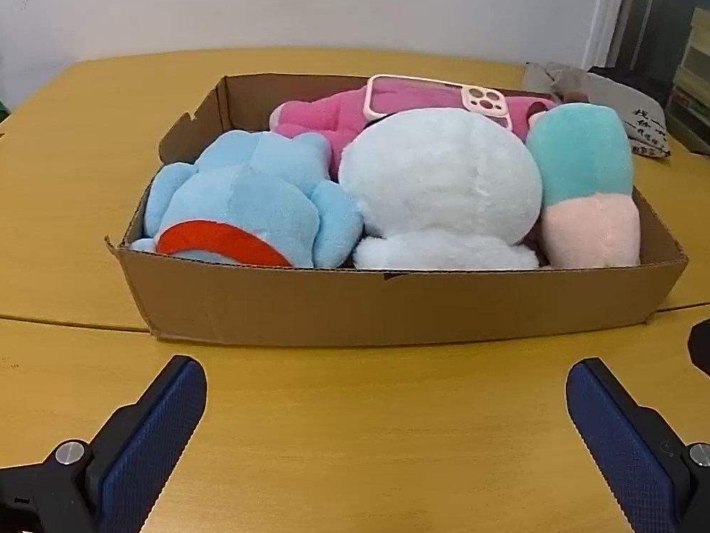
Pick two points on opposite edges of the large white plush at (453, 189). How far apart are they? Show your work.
True span ≈ 15.2 cm
Edges: (344, 189), (541, 189)
Apparent span = 541 - 344 = 197 px
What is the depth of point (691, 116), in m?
0.810
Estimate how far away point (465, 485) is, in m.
0.238
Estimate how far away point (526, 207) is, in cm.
31.8
